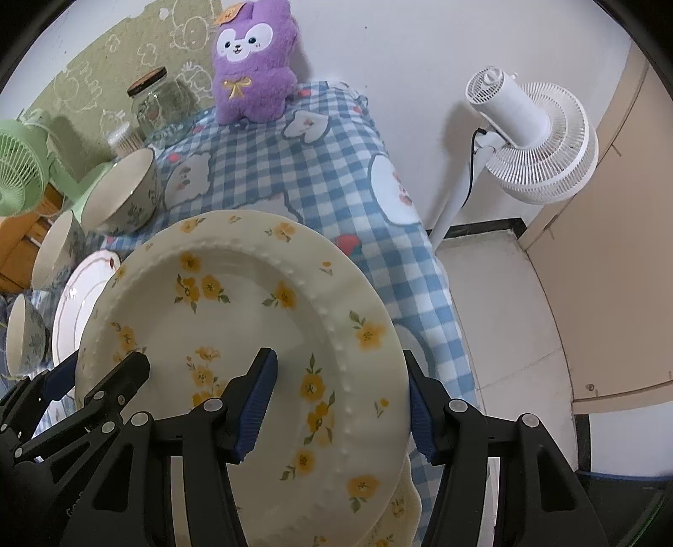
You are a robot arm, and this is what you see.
Question: Depth estimate for point x=469, y=429, please. Use centimeters. Just the number.
Answer: 6.3

Question: Depth estimate for point x=470, y=426, please. Use centimeters. Just the number.
Answer: 6.4

Question: Depth estimate for point x=300, y=254, please. Use centimeters. Just the number.
Answer: 12.0

